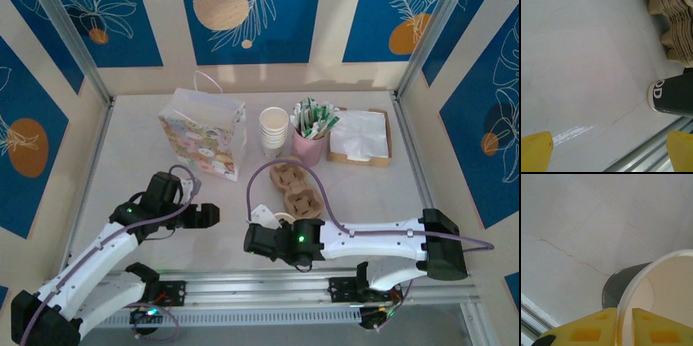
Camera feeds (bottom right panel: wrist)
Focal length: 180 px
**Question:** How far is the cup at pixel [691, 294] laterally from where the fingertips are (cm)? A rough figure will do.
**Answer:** Right by 5cm

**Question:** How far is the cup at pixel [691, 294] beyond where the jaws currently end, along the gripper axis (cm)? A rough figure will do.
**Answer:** 4cm

